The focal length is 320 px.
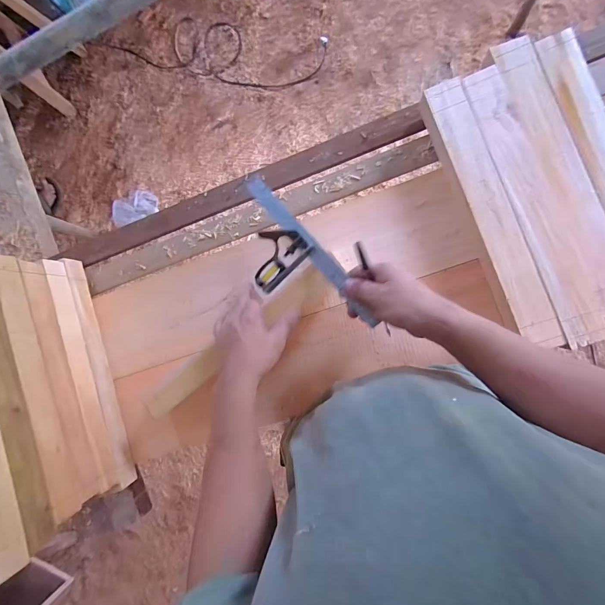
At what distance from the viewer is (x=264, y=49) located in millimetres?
1396

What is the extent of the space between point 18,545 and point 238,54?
5.587 feet

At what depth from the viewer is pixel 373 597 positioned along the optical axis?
6.89 inches

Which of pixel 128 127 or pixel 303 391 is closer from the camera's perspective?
pixel 303 391

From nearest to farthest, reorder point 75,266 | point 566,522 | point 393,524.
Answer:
point 566,522 → point 393,524 → point 75,266

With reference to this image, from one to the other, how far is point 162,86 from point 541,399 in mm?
1817

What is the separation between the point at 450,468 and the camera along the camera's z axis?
22.7 cm

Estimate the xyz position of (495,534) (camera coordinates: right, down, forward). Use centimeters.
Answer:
(10.6, 12.8, 17.5)

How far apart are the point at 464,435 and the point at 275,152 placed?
137.6cm

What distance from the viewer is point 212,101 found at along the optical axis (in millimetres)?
1432

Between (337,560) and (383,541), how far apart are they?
3.2cm

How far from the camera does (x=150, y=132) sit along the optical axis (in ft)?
4.917

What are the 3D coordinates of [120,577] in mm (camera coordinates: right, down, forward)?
(-808, 1221, 1415)

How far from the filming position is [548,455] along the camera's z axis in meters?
0.214

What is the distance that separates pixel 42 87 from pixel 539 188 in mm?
1965

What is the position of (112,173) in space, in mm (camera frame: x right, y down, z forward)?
(-888, -601, 1513)

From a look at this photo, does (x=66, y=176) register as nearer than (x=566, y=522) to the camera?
No

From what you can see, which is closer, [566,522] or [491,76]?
[566,522]

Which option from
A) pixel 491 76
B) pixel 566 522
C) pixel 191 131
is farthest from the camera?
pixel 191 131

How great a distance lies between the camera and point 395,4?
4.291 feet

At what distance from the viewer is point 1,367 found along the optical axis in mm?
402

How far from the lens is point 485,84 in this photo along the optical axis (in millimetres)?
455

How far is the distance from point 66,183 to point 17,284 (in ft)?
4.519
